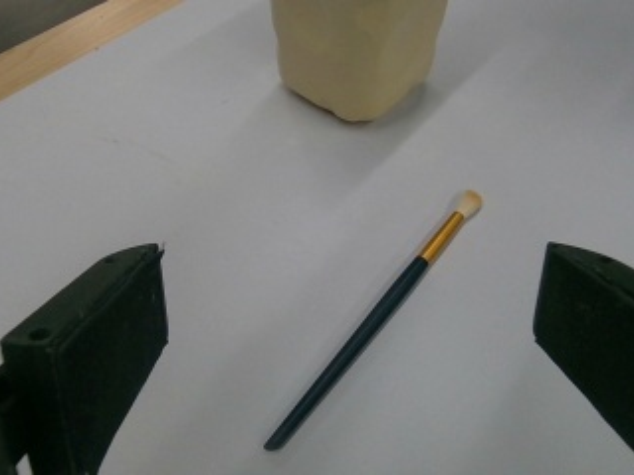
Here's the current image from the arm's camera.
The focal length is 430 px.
I want to know how far the spot at pixel x=452, y=173 is from the camera.
[a] 16.0 centimeters
[b] 6.8 centimeters
[c] 24.6 centimeters
[d] 10.5 centimeters
c
Which is the more faraway one, the paintbrush at x=371, y=323 or the spot at pixel x=119, y=115?
[a] the spot at pixel x=119, y=115
[b] the paintbrush at x=371, y=323
a
How much farther into the scene does the spot at pixel x=504, y=95 lie than the spot at pixel x=456, y=371?
[a] 15.8 centimeters
[b] 9.8 centimeters
b
Given 54 centimeters, is the spot at pixel x=611, y=129 nearer the camera than that?
[a] Yes
[b] No
a
what's the gap in depth from the spot at pixel x=28, y=305 to the spot at pixel x=286, y=109
[a] 7.4 centimeters
[b] 3.5 centimeters
a
In three-dimensional space, how far apart are the spot at pixel x=504, y=95 and the paintbrush at x=371, y=323?
[a] 18.6 centimeters
[b] 9.9 centimeters
a
Could you work out the distance between the spot at pixel x=28, y=305 and the spot at pixel x=456, y=371?
[a] 74.4 centimeters
[b] 10.5 centimeters
[c] 38.8 centimeters
[d] 20.2 centimeters
d
